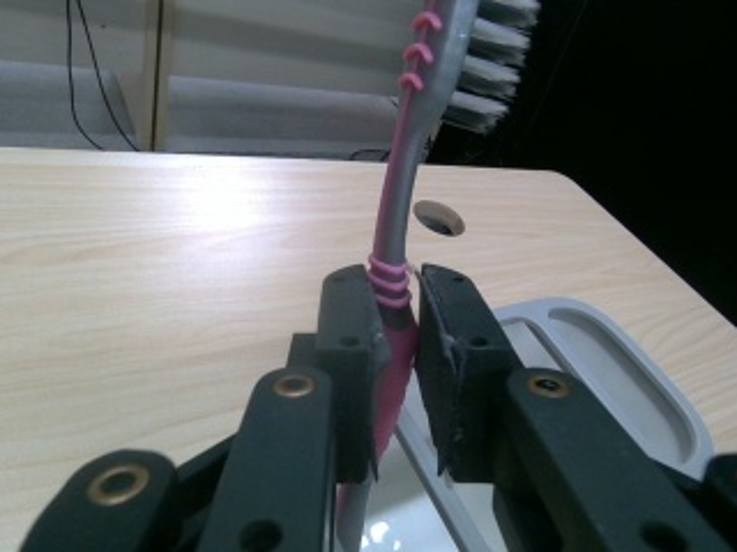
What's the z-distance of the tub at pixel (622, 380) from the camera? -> Depth: 196 mm.
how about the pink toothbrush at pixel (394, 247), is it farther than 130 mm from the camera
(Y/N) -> N
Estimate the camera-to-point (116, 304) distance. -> About 265 mm.
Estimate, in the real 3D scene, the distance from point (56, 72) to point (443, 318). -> That's roughly 1456 mm.
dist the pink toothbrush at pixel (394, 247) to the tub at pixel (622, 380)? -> Approximately 144 mm.
